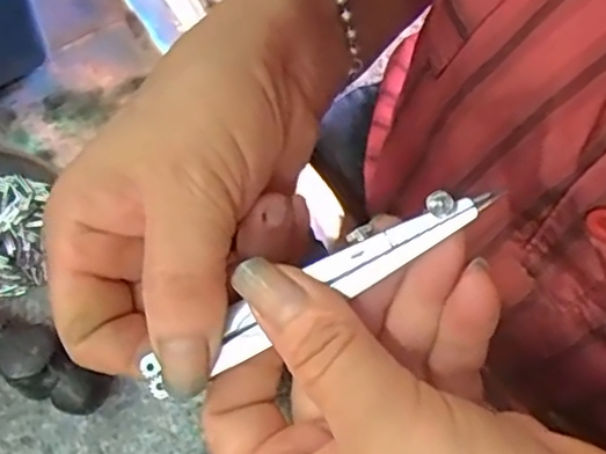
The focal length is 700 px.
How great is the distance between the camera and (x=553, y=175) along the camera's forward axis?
0.22 m

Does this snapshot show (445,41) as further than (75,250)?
Yes

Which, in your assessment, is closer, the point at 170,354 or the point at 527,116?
the point at 170,354

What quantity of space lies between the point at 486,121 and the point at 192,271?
0.11 metres

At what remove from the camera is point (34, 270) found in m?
0.34

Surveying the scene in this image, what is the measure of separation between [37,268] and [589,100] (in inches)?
10.14

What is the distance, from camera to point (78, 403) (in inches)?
9.28

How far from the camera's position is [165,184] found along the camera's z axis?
0.19 metres

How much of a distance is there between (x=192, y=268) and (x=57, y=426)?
0.11 m

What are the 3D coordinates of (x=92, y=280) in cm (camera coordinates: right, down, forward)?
(-6.1, 1.6, 20.1)

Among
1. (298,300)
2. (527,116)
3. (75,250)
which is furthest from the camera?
(527,116)

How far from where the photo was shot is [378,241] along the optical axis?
0.18 metres

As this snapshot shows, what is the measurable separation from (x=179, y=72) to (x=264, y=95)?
0.03 metres

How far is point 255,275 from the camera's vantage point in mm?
178

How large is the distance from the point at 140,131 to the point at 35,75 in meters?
0.24

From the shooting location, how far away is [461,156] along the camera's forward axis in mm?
247

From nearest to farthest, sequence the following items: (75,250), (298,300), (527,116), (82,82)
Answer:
(298,300), (75,250), (527,116), (82,82)

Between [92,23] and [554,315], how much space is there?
32.2 cm

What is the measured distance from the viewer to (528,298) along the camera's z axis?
0.25 m

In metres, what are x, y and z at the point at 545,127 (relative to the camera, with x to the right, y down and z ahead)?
(0.075, -0.031, 0.217)

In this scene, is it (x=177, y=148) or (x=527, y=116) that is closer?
(x=177, y=148)

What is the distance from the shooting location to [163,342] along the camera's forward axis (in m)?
0.18

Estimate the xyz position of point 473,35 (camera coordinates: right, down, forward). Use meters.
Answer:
(0.055, -0.062, 0.227)
